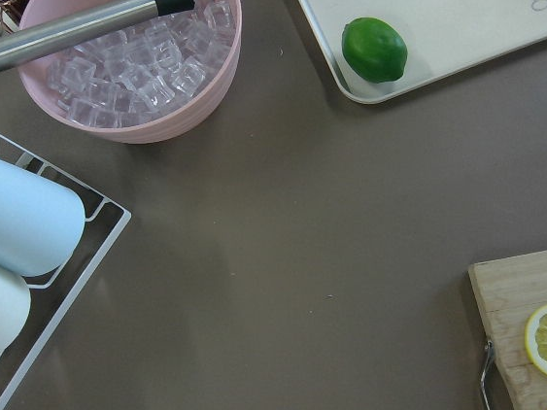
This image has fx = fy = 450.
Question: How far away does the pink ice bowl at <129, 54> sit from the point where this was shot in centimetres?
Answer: Its depth is about 40.5cm.

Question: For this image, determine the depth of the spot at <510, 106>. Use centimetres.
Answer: Its depth is about 42.6cm.

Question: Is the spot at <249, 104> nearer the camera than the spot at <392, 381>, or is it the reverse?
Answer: The nearer one is the spot at <392, 381>.

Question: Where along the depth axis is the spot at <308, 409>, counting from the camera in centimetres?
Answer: Depth: 37.6cm.

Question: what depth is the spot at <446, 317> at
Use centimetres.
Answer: It's roughly 38.3cm from the lens.

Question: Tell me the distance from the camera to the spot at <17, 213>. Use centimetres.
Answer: I'd estimate 29.9cm.

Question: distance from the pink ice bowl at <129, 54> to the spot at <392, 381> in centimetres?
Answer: Just about 36.2cm.

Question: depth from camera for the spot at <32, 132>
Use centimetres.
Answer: Depth: 47.5cm.

